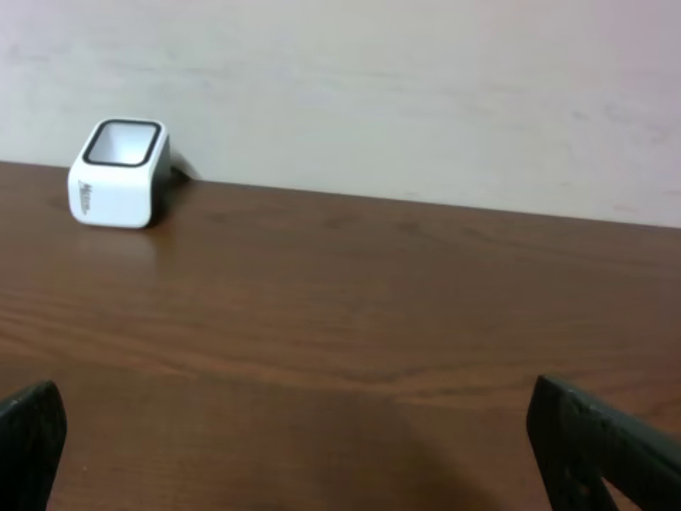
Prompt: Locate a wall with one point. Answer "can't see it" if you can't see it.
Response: (409, 85)

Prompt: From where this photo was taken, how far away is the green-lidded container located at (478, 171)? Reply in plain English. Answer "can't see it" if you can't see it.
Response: can't see it

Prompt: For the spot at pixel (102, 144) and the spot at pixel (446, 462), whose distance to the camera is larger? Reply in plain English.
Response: My answer is the spot at pixel (102, 144).

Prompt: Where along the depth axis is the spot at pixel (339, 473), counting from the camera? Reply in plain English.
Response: I'd say 26.5 cm.

